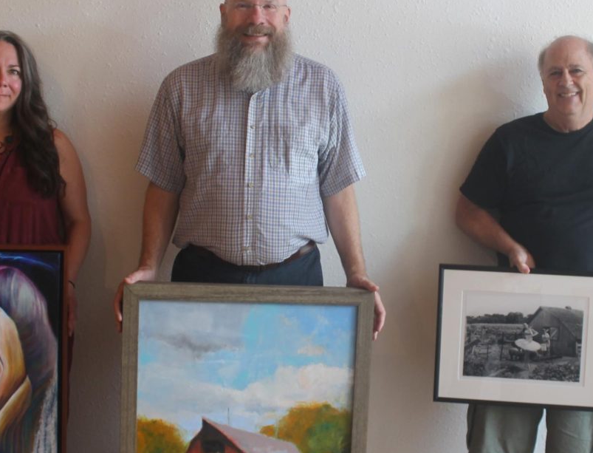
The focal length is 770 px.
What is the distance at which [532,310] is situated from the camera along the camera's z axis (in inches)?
90.9

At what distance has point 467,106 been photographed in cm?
258

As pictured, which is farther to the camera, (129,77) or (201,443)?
(129,77)

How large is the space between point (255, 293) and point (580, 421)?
120 centimetres

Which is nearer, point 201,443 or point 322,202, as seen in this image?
point 201,443

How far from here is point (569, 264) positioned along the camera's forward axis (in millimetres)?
2390

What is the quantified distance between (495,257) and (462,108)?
0.51m

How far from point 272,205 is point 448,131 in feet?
2.50

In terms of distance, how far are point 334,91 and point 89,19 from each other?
809 mm

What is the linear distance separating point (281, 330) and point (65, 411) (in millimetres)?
651

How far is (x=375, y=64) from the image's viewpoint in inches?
99.4

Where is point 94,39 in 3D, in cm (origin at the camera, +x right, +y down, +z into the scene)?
(-63, -58, 241)

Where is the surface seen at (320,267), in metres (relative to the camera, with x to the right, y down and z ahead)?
(0.07, 0.12, 2.34)

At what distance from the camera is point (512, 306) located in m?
2.31

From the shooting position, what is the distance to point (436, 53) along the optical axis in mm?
2546

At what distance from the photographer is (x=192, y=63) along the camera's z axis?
226 cm

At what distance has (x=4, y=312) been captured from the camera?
204 cm

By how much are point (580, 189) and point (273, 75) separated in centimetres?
101

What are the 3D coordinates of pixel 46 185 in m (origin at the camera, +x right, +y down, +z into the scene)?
(-0.74, -0.12, 2.26)

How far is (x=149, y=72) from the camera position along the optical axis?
244 cm
